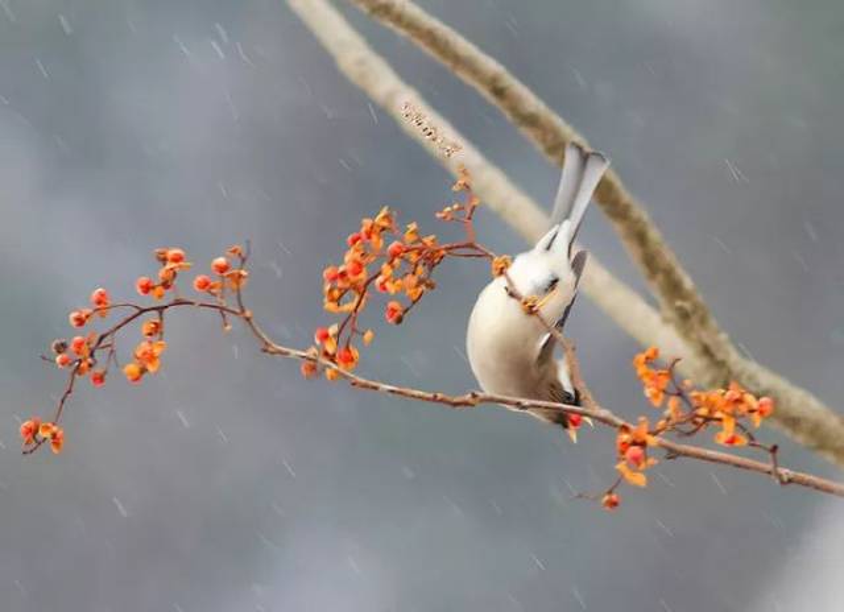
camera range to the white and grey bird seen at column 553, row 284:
29 inches
